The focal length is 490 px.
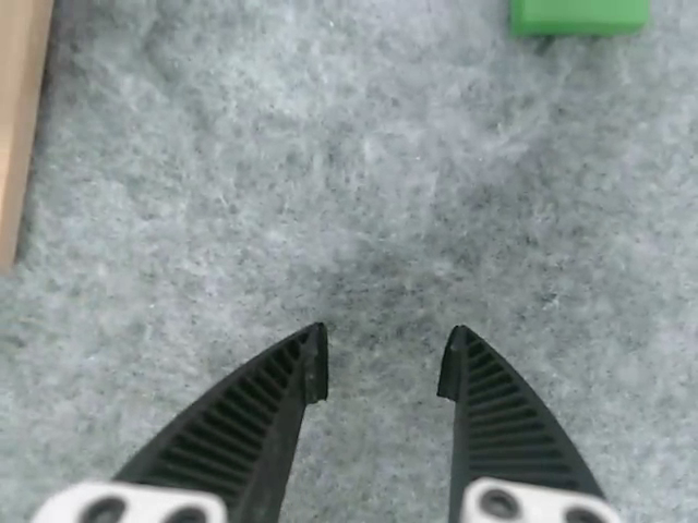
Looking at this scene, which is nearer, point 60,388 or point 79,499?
point 79,499

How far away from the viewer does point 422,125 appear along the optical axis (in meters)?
0.141

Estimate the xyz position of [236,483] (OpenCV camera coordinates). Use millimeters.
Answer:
(-18, 37, 81)

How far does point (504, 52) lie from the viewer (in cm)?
14.3

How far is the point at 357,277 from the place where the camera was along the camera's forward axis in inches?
5.61

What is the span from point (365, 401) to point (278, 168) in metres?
0.072

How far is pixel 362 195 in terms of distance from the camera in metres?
0.141

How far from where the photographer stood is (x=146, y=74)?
0.134 m

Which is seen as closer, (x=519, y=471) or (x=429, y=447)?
(x=519, y=471)

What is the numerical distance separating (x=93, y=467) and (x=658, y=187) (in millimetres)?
183

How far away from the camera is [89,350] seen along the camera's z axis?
13.7cm

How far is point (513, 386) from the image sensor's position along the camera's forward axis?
0.108 meters

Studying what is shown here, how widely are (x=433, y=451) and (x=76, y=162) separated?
0.129 metres

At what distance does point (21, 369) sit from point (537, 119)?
16.0cm

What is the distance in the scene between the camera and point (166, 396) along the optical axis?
0.139 metres

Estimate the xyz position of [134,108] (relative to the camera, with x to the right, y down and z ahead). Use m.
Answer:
(-0.056, -0.040, 0.134)

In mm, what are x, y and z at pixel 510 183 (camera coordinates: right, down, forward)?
(49, -21, 145)

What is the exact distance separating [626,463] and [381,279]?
0.096 m

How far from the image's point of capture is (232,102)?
137 millimetres

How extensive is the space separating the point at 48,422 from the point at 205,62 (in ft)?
0.353

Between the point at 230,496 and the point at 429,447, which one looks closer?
the point at 230,496
